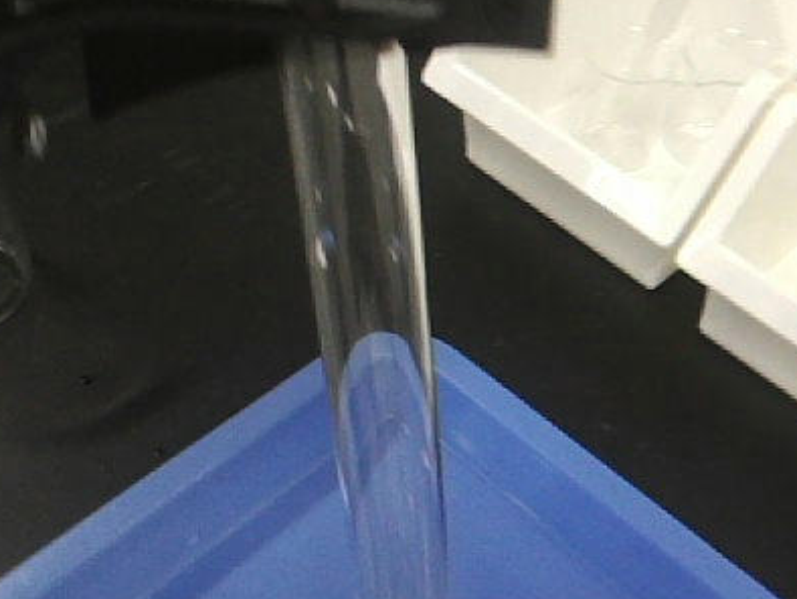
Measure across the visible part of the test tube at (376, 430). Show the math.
Actual span: about 1.9 cm
Edge pixels: (337, 436), (435, 422)
Apparent span = sqrt((435 - 337)^2 + (436 - 422)^2) = 99 px
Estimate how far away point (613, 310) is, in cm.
49.3
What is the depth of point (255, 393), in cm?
44.0
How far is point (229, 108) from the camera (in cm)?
55.2
